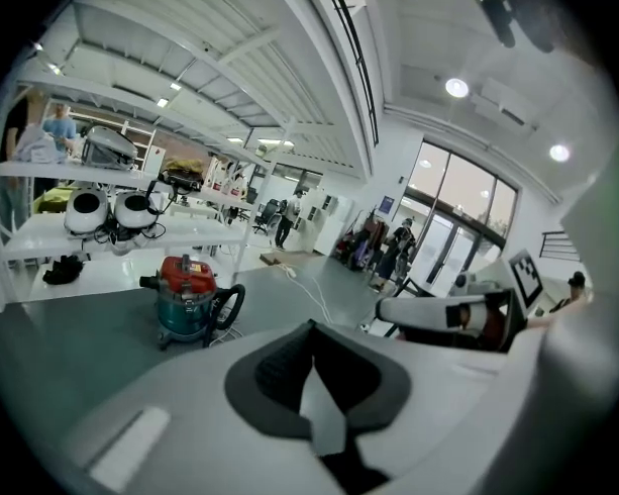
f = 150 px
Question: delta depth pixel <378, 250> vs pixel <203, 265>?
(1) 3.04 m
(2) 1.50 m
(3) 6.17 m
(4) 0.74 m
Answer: 1

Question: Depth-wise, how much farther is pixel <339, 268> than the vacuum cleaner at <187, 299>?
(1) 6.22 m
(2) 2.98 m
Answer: 2

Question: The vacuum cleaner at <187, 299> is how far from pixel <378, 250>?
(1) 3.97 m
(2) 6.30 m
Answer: 1

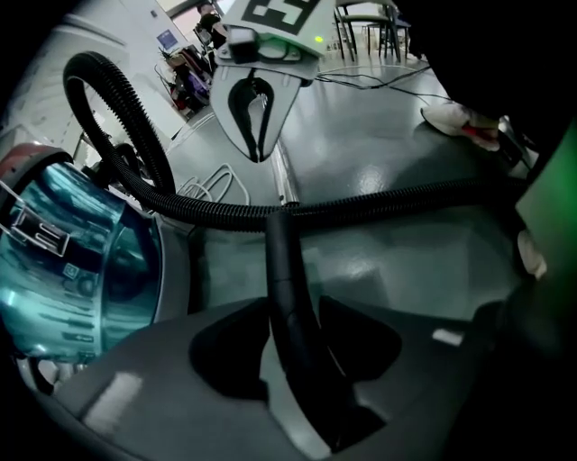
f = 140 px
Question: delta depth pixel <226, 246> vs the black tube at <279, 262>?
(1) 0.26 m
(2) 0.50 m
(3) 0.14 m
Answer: 3

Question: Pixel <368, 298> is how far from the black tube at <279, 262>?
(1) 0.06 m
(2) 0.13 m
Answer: 2

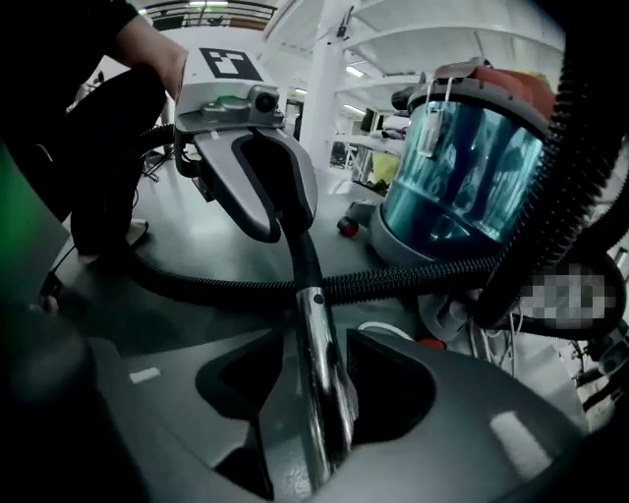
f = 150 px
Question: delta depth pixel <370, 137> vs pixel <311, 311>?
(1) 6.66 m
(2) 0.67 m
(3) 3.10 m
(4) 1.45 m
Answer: 2

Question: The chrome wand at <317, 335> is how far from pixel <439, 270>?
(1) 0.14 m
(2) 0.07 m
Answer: 1

